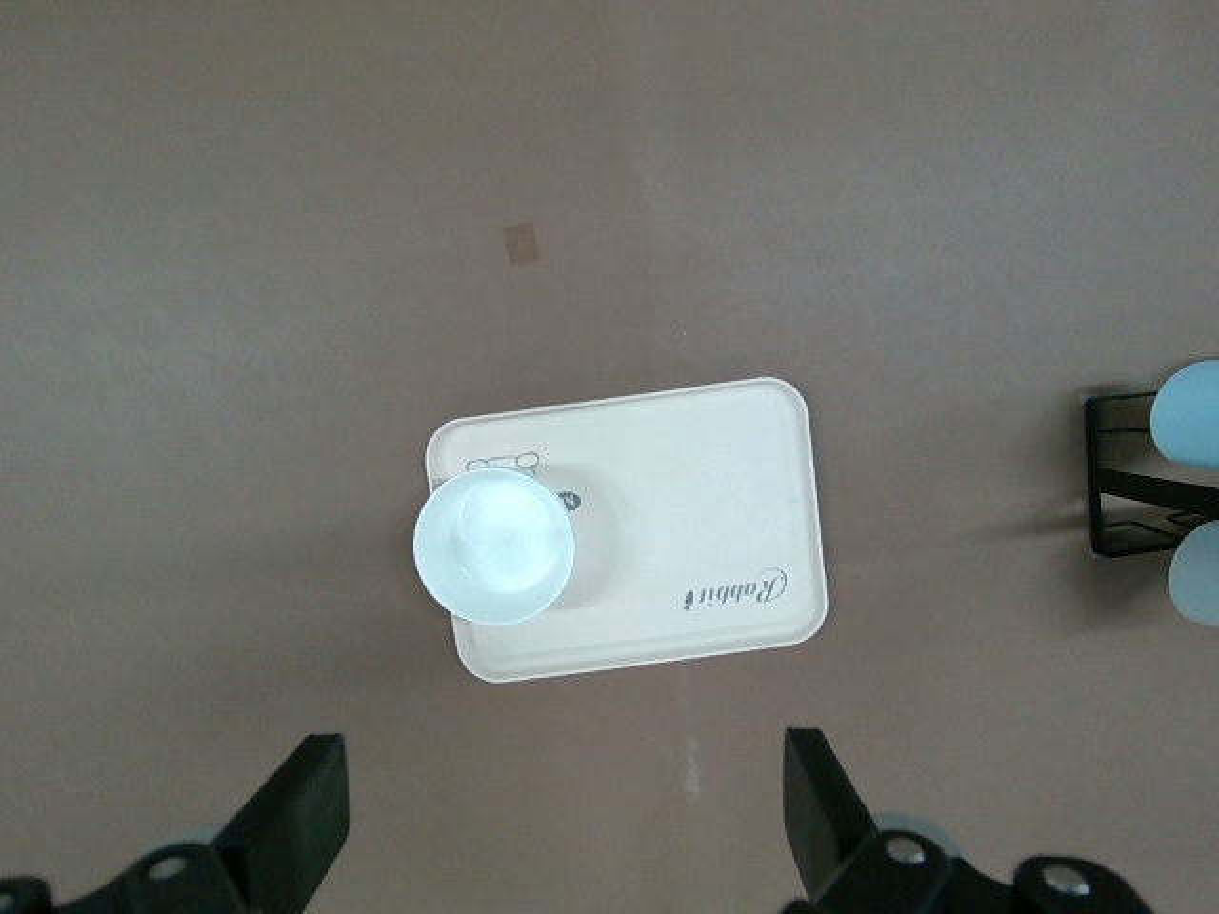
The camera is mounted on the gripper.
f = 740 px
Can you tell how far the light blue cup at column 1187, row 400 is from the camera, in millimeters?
489 mm

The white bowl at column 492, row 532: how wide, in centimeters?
11.9 cm

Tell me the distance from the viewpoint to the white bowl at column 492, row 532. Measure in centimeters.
58.3 cm

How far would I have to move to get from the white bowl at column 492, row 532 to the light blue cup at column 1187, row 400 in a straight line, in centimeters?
49.8 cm

